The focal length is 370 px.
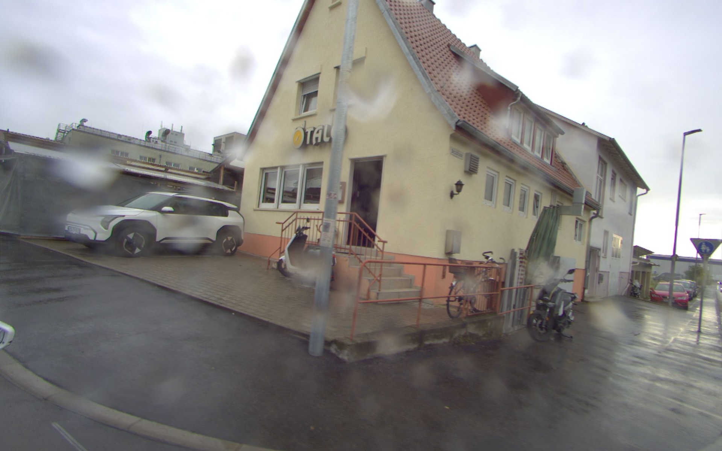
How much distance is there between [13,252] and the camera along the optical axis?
25.8ft

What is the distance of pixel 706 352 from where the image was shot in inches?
329

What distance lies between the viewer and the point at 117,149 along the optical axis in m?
68.1

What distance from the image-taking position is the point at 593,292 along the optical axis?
17572 millimetres

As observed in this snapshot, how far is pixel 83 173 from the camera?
33.5ft

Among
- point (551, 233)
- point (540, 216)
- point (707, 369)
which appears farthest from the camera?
point (540, 216)

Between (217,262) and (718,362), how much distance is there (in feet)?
36.7

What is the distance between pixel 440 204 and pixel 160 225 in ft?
21.6

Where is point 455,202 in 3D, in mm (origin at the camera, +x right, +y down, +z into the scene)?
(1965, -682, 7809)

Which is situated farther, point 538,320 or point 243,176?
point 243,176

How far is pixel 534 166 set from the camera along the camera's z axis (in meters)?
9.87

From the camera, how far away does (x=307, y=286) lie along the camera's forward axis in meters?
7.47

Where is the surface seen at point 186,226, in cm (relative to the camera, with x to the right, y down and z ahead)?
(-450, -23, 950)

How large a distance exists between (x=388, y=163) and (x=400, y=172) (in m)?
0.42

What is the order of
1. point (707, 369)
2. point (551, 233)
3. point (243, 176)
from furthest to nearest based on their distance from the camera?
point (243, 176), point (551, 233), point (707, 369)

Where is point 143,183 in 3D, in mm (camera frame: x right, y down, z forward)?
(-6654, -1529, 11249)

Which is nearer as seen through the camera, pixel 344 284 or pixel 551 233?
pixel 344 284

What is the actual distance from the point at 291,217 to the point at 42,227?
262 inches

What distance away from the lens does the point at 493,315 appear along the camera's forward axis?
6.65 m

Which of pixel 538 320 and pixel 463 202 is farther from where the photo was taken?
pixel 463 202

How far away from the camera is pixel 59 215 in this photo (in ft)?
32.5

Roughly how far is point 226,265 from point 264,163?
4.60 meters

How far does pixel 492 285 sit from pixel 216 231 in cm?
741
